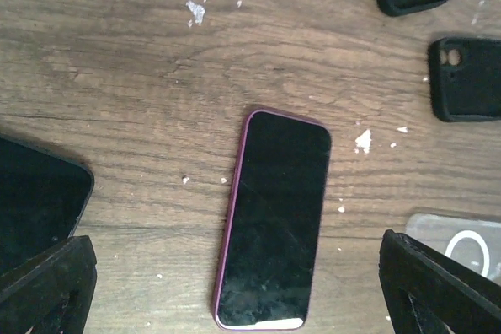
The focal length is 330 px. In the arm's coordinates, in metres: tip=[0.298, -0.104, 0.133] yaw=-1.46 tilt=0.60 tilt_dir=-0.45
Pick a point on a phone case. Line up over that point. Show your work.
Phone case: at (464, 64)
Going straight down, the gripper lands at: (171, 200)
Offset right in the image ≈ 0.270 m
Offset up in the image ≈ 0.111 m
Image right, in the arm's axes = (cos(yaw), sin(yaw)) = (cos(-1.46), sin(-1.46)) = (0.111, -0.994)
Image up, in the arm's axes = (-sin(yaw), cos(yaw)) = (0.994, 0.111)
Move = offset right × image right + offset up × image up = 0.270 × (0.111, -0.994) + 0.111 × (0.994, 0.111) = (0.140, -0.256) m
Goal = tip + move = (0.298, -0.104) + (0.140, -0.256) = (0.438, -0.360) m
Distance to move = √(0.140² + (-0.256)²) = 0.292 m
Lined up before the move (within 0.02 m)? 0.292 ≥ 0.02, so no
